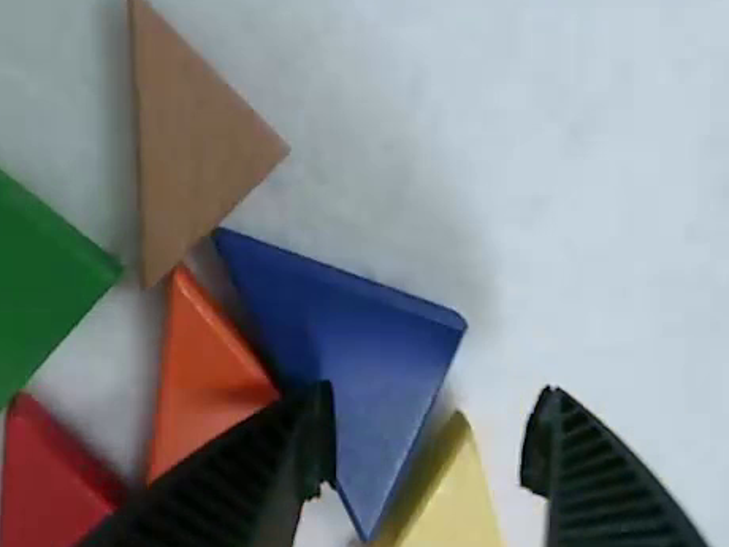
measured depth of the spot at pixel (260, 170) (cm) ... 11.8
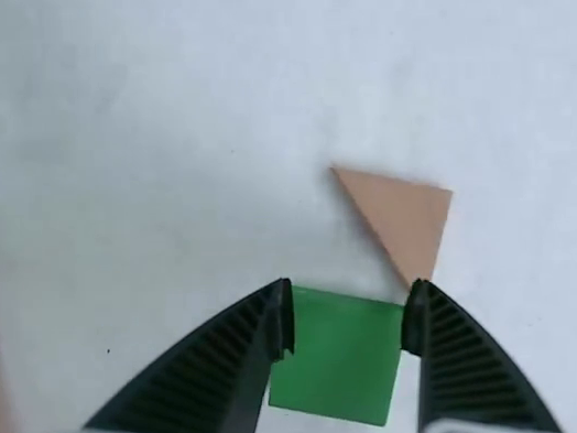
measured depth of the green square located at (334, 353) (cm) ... 14.2
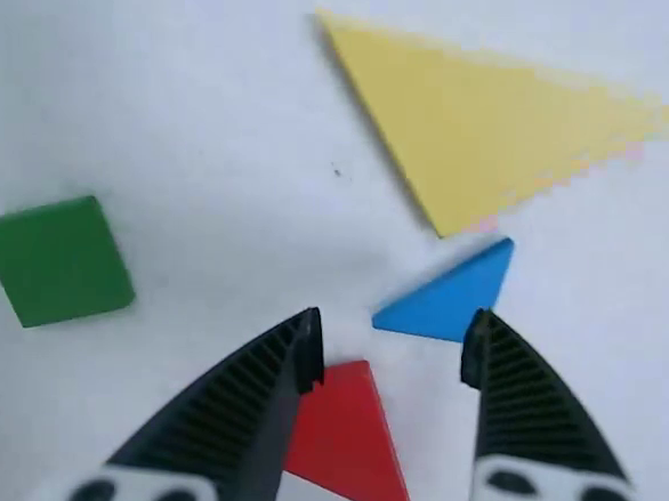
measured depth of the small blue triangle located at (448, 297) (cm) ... 15.2
